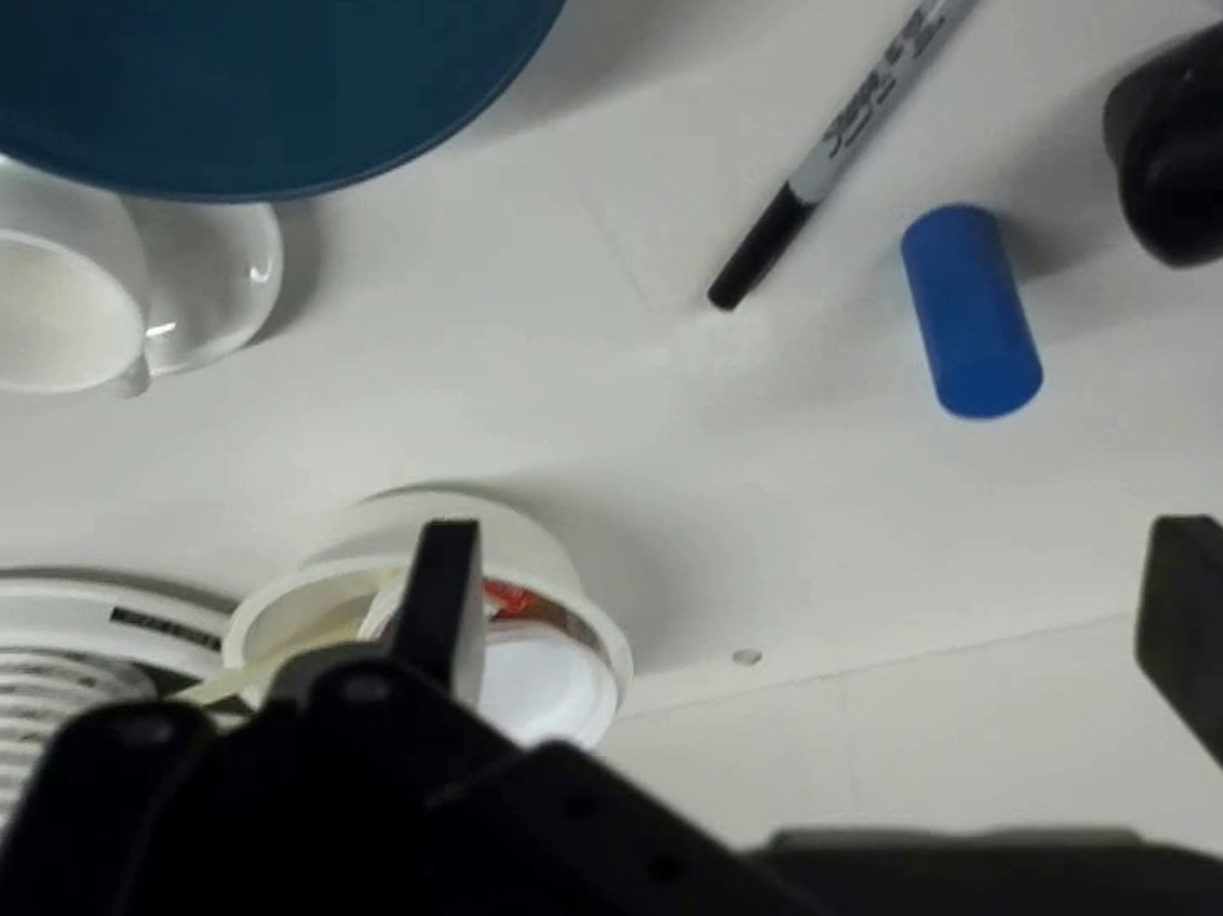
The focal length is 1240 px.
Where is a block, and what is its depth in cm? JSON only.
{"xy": [972, 312], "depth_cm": 34.7}
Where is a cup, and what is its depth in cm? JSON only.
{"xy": [48, 209], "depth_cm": 31.2}
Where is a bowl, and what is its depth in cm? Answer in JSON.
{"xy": [140, 66], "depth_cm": 29.0}
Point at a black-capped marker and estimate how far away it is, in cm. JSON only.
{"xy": [865, 111], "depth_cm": 33.6}
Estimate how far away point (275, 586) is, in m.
0.428
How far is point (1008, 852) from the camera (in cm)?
9.5
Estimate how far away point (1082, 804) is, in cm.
50.1
